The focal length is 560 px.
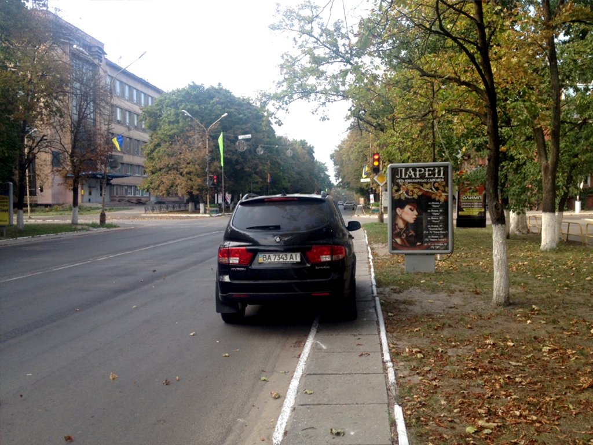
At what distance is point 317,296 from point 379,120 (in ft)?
54.2

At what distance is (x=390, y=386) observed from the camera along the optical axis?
504 centimetres

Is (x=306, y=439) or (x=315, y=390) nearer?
(x=306, y=439)

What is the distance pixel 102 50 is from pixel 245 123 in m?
17.5

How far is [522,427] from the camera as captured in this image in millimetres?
4121

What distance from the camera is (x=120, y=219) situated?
47.4 meters

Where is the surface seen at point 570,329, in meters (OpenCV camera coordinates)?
(3.41, 1.33, 6.96)

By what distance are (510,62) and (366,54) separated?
421 cm

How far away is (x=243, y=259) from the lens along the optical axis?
714cm

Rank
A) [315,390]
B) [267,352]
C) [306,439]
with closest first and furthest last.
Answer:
[306,439]
[315,390]
[267,352]

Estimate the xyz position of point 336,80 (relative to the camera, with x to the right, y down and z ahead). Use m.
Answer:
(1.47, -5.15, 20.39)

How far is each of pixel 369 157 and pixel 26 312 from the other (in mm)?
31221

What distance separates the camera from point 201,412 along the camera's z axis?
4.75m

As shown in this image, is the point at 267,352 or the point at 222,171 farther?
the point at 222,171

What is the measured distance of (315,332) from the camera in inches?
283

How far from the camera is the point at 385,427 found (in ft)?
13.6

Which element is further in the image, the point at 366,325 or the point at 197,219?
the point at 197,219

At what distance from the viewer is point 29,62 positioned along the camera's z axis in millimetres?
23906

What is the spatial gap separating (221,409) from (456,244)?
15075 millimetres

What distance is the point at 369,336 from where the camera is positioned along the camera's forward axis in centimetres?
683

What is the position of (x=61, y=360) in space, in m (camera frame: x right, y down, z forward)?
(-2.61, 1.53, 6.22)

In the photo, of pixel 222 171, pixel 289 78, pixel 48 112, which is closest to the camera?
pixel 289 78

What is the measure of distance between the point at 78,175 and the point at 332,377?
97.4 feet
